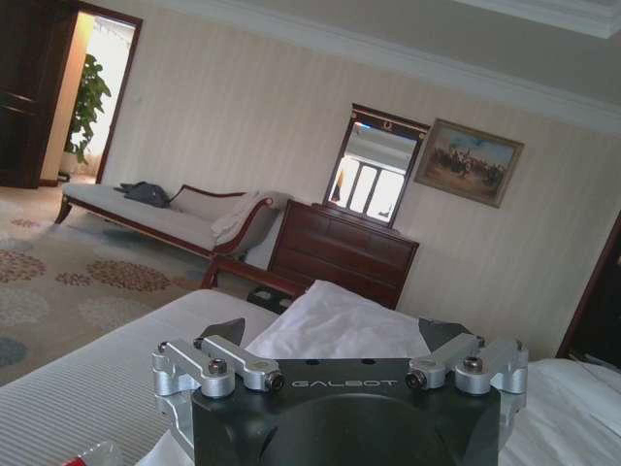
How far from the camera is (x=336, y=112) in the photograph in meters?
3.619

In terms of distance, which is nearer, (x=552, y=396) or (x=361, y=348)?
(x=361, y=348)

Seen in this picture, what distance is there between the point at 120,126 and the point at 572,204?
441.4 centimetres

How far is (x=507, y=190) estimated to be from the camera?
11.308ft

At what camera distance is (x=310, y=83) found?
3.632 meters

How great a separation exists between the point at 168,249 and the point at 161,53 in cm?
196.8

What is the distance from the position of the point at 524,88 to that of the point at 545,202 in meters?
1.021

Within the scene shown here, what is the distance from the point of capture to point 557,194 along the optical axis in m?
3.384

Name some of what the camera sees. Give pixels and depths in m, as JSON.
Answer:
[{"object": "dark wooden dresser", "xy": [340, 254], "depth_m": 3.254}]

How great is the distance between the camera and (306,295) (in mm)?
1571

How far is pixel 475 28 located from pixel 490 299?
2.280 metres

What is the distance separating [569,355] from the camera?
10.889ft

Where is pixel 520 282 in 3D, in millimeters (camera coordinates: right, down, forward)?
(1908, 409, 3487)

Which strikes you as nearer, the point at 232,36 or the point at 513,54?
the point at 513,54

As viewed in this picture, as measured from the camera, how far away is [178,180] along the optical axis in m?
3.896

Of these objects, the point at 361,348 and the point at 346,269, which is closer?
the point at 361,348

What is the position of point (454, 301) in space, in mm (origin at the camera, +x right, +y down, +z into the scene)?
(1339, 594, 3593)

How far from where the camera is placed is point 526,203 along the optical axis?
11.255ft
